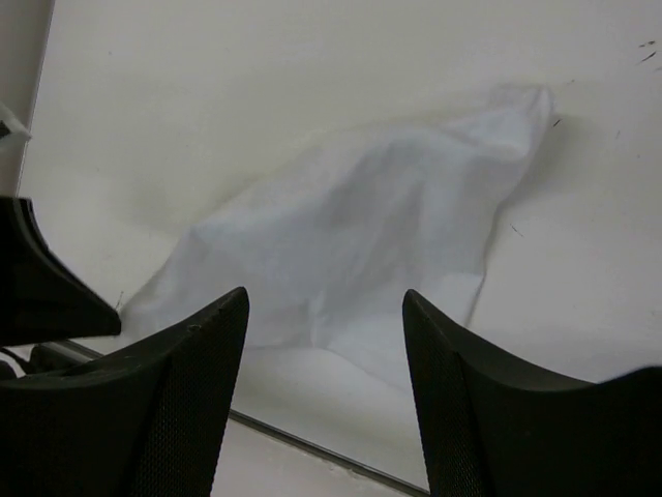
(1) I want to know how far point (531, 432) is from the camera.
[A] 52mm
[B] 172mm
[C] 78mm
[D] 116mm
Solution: A
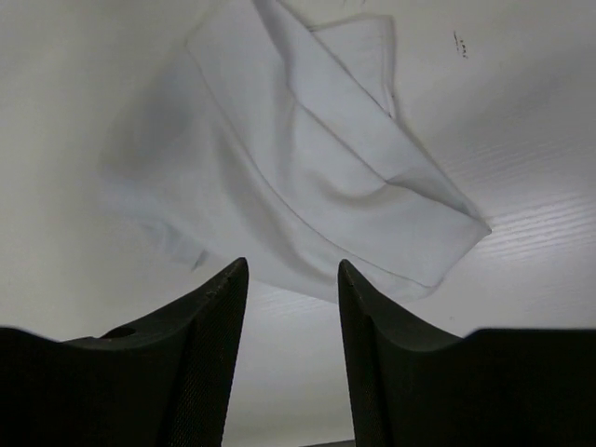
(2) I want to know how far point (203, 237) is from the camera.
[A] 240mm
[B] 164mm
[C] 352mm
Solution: C
